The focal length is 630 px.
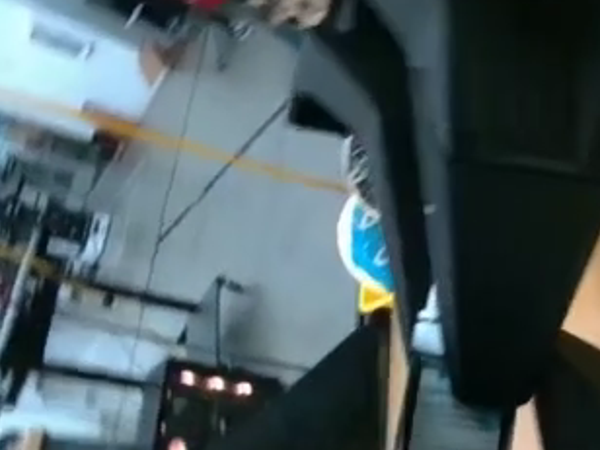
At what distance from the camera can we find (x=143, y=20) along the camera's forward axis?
492.6cm

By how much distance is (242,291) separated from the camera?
3.27 meters

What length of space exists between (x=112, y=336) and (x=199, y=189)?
142.2cm

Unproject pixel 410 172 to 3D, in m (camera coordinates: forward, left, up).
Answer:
(0.118, -0.021, 0.010)

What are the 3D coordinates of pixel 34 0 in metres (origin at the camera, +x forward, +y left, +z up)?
(5.046, 1.947, 1.667)

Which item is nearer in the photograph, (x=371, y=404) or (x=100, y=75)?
(x=371, y=404)

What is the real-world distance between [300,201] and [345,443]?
9.444 ft

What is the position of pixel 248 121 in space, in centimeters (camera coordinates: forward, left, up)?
(395.8, 29.8, 62.9)

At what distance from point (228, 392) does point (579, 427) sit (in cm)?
247.5

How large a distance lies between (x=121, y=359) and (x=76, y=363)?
404 millimetres

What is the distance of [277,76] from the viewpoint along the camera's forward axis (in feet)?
12.28

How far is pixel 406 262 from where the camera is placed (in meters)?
0.11

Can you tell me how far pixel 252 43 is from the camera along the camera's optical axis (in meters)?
4.48

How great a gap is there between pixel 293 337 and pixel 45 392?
1.24 metres

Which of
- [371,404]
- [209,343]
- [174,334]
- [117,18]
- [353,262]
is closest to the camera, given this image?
[371,404]

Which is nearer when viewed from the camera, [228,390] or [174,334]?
[228,390]

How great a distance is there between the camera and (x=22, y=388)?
2823mm

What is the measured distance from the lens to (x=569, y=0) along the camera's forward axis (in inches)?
3.23

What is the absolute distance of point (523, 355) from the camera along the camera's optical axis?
89 millimetres

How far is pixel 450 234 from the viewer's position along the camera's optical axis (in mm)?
86

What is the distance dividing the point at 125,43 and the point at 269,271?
9.969 feet

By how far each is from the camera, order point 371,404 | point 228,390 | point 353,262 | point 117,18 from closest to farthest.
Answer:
point 371,404 → point 353,262 → point 228,390 → point 117,18

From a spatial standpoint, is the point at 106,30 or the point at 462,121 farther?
the point at 106,30
